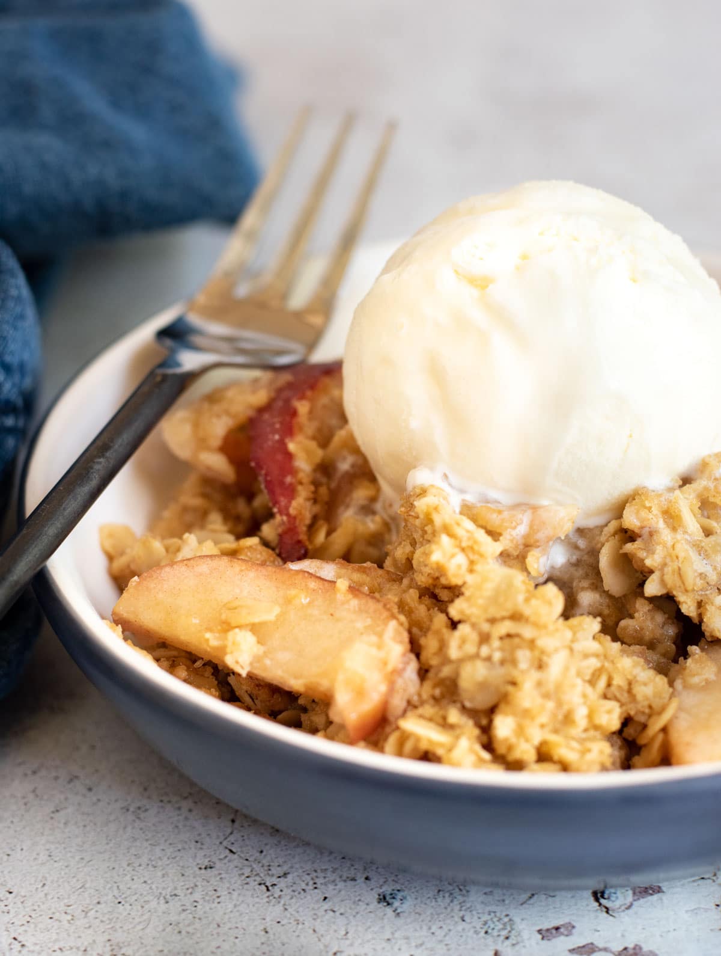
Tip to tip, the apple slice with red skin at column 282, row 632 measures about five centimetres.
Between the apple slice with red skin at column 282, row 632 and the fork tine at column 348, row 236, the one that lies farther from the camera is the fork tine.
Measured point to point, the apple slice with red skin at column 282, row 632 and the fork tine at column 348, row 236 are fourteen centimetres apart.
